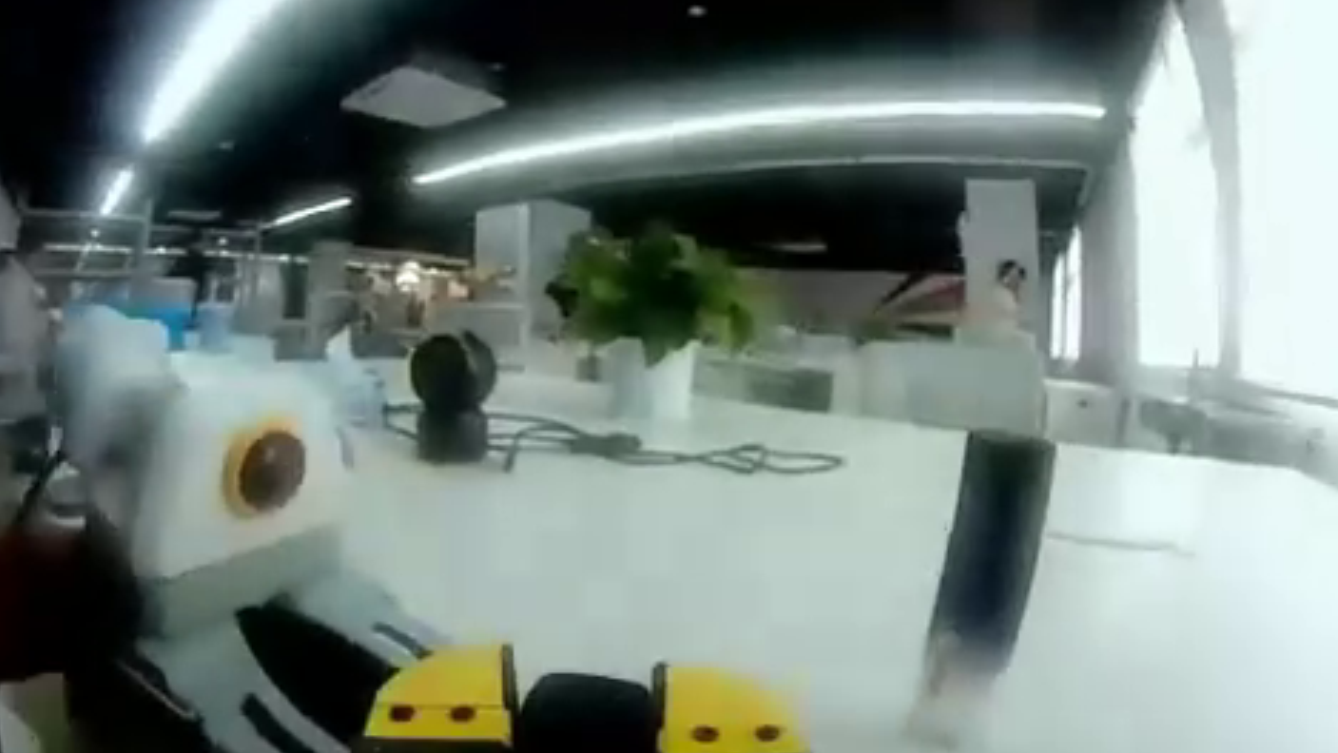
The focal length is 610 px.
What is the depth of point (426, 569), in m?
0.34
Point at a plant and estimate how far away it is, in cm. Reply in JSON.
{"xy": [654, 289], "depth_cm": 91.9}
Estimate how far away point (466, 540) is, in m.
0.40
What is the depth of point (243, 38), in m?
2.76
